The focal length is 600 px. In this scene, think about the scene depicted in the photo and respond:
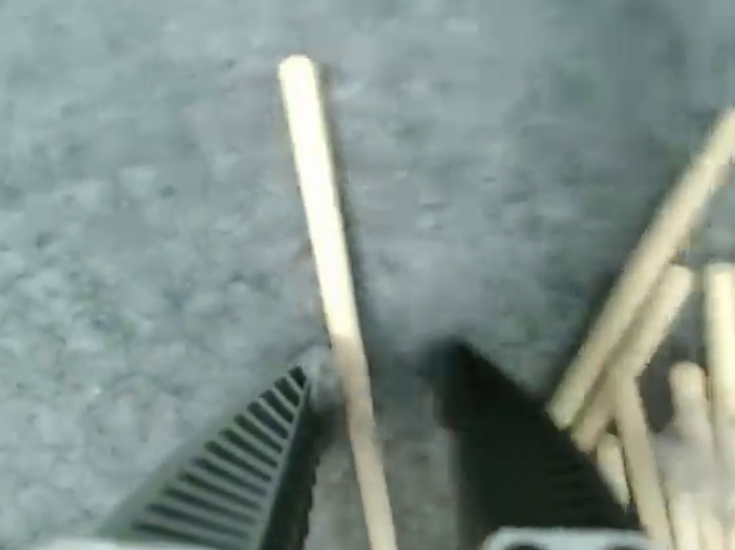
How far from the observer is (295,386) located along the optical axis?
11.2 cm

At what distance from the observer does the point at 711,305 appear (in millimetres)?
117

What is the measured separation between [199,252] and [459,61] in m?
0.055

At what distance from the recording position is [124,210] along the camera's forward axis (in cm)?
10.2

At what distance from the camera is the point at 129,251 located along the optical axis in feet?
0.343

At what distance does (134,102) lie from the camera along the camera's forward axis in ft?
0.312

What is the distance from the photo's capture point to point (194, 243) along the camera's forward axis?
10.5cm

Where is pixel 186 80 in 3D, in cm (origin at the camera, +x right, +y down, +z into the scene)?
(-2.9, -3.1, 9.5)

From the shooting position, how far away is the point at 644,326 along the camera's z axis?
11.7cm

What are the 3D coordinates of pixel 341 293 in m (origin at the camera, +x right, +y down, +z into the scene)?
(-0.005, 0.003, 0.109)

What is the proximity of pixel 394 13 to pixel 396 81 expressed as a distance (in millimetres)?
10

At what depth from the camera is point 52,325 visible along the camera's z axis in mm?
108

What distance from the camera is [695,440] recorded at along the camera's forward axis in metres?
0.123

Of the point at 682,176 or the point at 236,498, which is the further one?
the point at 682,176

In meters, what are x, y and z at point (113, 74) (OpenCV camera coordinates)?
(-0.039, -0.031, 0.093)

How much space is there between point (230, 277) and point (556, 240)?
0.202 ft

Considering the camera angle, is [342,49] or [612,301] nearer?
[342,49]

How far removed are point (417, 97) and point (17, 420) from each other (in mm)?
96

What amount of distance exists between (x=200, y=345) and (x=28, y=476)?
46 mm

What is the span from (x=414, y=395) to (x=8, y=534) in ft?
0.294
